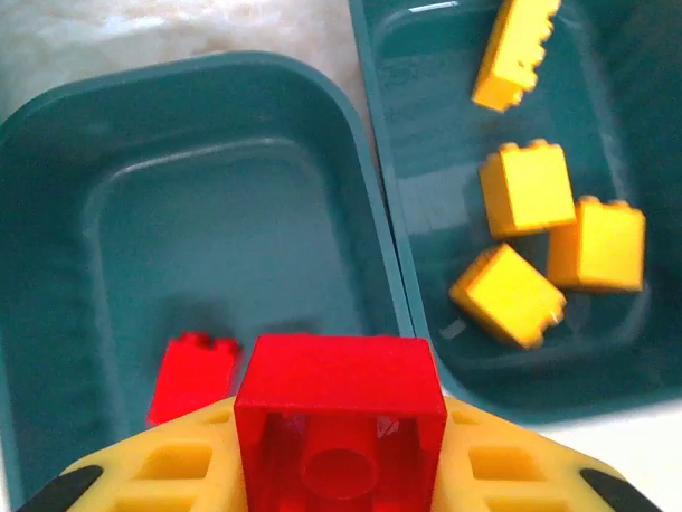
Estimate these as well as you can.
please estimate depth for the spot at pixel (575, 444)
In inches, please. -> 9.4 in.
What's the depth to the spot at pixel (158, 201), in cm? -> 24.2 cm.
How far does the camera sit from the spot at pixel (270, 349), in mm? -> 74 mm.
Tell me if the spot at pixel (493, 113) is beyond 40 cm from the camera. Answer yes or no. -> No.
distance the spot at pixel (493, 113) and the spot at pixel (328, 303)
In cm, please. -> 14.8 cm.
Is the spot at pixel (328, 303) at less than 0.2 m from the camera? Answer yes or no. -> No.
